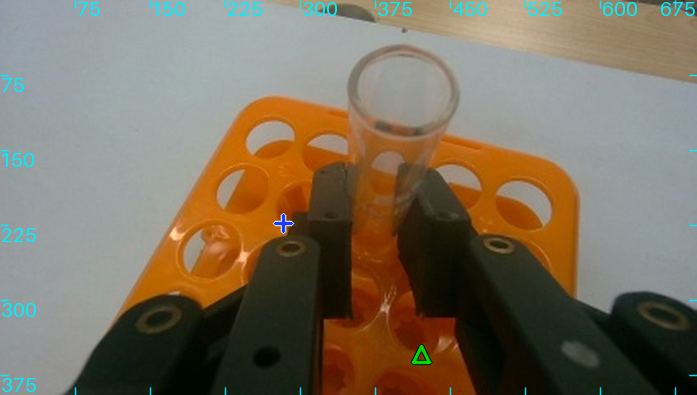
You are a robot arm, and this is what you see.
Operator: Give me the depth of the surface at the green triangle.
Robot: Looks like 9.6 cm.
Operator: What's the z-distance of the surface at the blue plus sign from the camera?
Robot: I'd say 11.7 cm.
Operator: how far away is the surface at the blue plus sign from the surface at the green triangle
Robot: approx 5.7 cm
